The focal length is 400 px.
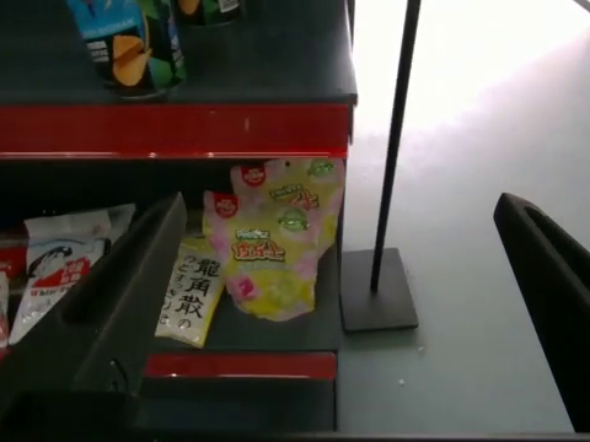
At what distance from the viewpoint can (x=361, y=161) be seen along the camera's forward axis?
1690 mm

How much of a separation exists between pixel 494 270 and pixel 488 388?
0.40 metres

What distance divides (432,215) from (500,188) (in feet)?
1.11

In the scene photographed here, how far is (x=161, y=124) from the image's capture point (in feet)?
1.02

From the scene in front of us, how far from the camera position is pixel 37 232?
0.73 metres

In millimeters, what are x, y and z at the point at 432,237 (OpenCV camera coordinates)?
(490, 61, 1423)

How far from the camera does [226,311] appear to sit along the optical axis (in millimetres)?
660

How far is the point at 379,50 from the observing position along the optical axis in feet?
7.47

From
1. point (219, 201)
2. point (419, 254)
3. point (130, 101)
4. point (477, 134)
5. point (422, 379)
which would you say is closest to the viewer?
point (130, 101)

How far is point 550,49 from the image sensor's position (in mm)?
2233

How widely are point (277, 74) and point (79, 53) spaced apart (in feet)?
0.66

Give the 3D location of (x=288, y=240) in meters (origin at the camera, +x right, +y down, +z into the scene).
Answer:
(-0.008, 0.027, 0.553)

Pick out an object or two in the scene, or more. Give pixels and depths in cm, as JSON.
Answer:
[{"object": "black pole stand", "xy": [381, 289], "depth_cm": 123.4}]

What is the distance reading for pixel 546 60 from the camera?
2.17 metres

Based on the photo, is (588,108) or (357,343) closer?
(357,343)

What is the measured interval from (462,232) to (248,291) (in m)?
1.06

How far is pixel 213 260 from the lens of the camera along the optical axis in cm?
70.5

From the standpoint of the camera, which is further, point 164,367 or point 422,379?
point 422,379
